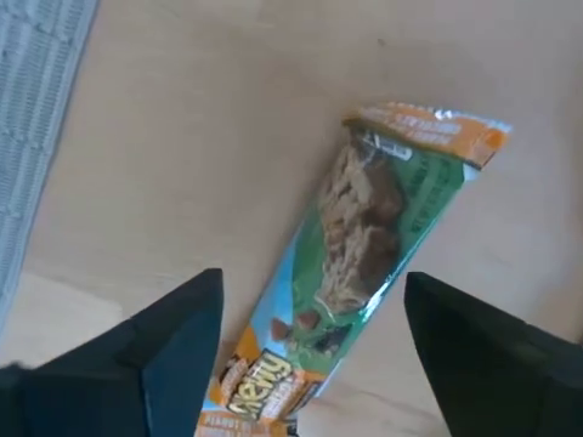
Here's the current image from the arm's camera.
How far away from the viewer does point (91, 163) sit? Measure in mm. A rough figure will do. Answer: 107 mm.
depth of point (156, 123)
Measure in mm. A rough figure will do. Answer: 103 mm.
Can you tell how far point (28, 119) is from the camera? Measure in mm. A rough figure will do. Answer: 101 mm.
